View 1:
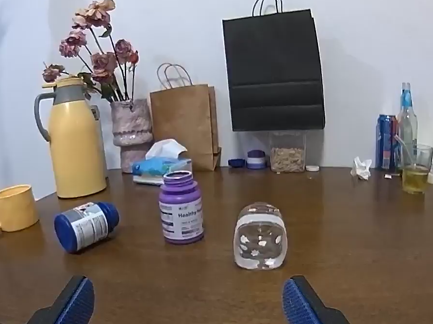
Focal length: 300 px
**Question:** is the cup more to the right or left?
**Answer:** Left.

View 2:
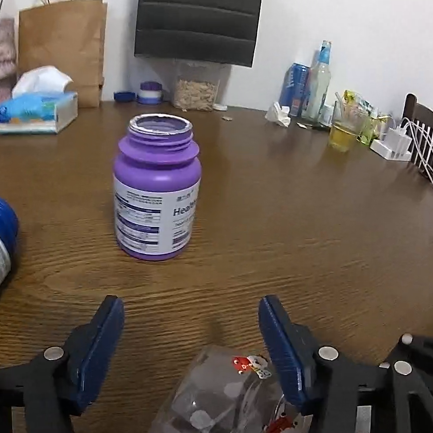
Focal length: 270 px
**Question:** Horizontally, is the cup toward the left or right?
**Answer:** Right.

